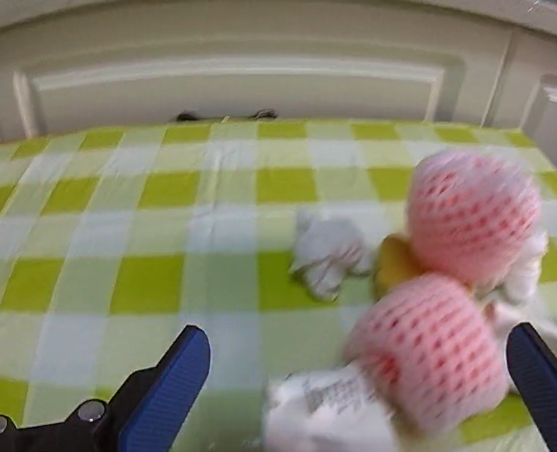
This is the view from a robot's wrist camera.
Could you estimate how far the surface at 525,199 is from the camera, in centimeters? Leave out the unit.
18
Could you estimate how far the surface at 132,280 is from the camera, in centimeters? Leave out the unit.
28
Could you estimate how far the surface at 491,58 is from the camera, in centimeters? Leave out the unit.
42
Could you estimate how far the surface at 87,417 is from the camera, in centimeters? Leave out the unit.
8
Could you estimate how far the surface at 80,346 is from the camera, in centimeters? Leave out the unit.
24
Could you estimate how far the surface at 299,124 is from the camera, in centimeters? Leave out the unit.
46
